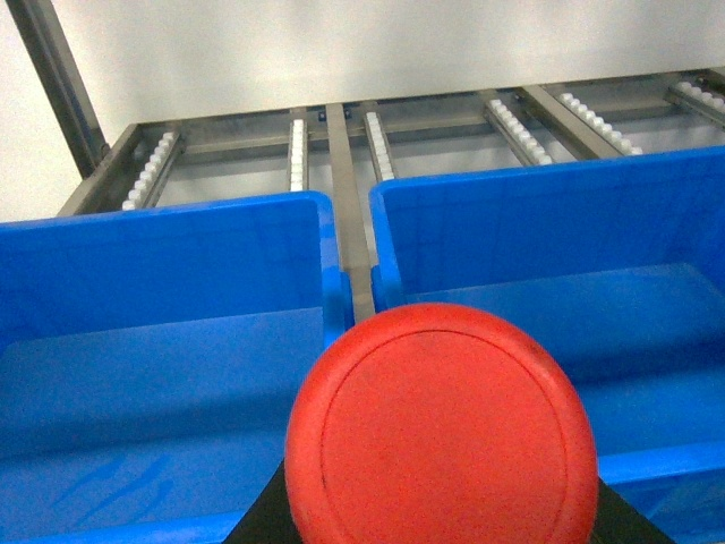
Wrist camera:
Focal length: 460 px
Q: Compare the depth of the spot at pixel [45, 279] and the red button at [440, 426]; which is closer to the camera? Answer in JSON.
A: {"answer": "red button at [440, 426]"}
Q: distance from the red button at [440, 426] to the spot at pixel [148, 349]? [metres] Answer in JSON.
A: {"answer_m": 0.532}
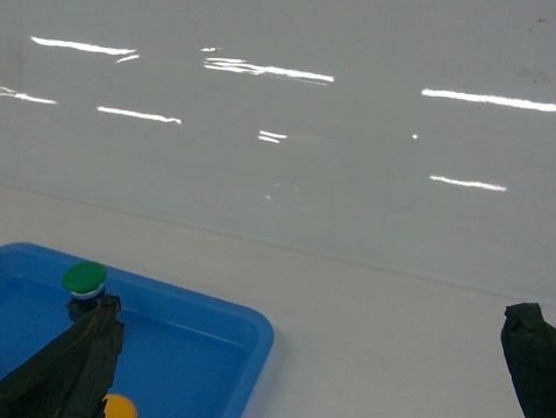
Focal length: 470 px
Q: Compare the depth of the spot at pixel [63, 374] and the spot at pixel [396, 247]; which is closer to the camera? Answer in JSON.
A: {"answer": "spot at pixel [63, 374]"}
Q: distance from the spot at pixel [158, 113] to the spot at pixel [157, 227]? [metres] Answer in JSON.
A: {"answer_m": 0.147}
